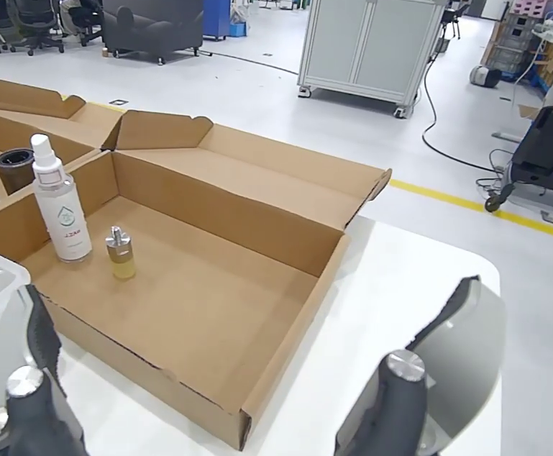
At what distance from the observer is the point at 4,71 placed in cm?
305.1

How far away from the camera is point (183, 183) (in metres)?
0.424

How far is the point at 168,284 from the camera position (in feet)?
1.183

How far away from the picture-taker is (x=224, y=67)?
3935 millimetres

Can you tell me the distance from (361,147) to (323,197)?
204.2 centimetres

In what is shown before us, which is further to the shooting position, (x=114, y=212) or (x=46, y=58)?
(x=46, y=58)

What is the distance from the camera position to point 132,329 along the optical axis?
30.9 cm

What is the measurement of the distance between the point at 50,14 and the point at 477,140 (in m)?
4.500

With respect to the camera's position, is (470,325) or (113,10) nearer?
(470,325)

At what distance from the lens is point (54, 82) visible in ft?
9.527

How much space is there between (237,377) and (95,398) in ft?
0.397

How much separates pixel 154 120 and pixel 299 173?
244 mm

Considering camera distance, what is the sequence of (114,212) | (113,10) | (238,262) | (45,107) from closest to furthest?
(238,262) → (114,212) → (45,107) → (113,10)

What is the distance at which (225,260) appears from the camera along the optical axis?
0.403 m

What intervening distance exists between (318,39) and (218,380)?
128.43 inches

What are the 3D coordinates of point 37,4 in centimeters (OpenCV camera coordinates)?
(-261.6, -247.8, 354.9)

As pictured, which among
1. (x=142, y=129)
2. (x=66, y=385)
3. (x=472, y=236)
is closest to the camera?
(x=66, y=385)

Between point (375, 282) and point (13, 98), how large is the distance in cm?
70.1

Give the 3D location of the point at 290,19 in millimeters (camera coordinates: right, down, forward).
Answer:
(232, -4016, 7004)

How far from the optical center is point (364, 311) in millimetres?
377

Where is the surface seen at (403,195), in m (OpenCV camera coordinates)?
(0.667, -0.173, 1.970)

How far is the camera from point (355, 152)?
2353 millimetres

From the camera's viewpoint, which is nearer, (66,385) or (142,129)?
(66,385)
